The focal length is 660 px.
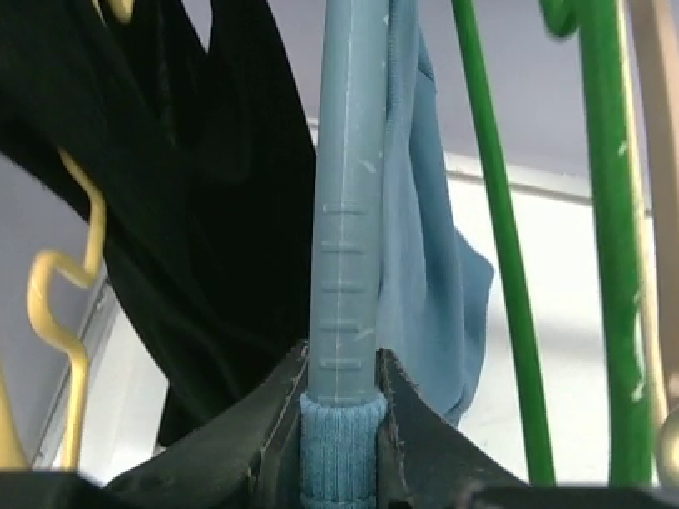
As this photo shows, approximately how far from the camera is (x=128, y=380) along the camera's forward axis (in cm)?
52.0

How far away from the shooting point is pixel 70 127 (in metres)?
0.182

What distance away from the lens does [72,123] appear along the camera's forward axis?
0.183 m

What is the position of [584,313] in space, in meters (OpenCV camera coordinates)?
(0.217, 0.052, 0.567)

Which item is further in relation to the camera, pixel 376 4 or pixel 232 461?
pixel 376 4

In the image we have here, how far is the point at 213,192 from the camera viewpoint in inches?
11.43

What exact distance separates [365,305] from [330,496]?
0.098 ft

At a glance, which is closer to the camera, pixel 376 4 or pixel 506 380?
pixel 376 4

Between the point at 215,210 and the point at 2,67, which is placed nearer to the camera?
the point at 2,67

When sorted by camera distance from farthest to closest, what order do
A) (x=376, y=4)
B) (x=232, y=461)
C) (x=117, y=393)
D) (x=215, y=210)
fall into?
(x=117, y=393)
(x=215, y=210)
(x=376, y=4)
(x=232, y=461)

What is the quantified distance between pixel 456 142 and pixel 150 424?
1.256 feet

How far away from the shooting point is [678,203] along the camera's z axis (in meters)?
0.195

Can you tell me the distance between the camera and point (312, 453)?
99 mm

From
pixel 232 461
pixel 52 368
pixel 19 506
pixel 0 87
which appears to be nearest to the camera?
pixel 19 506

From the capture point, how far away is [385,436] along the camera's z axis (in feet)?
0.304

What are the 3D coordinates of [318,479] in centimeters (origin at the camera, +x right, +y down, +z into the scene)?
(-0.3, 3.4, 9.8)

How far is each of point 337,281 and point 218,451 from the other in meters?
0.033

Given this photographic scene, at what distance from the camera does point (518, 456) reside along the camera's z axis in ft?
1.660

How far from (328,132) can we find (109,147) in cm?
11.8

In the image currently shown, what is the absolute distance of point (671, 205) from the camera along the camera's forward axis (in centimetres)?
19.7

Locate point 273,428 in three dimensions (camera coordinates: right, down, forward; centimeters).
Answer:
(-0.9, 2.5, 9.4)

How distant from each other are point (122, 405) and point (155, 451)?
0.159 feet

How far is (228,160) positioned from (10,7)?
0.478 ft
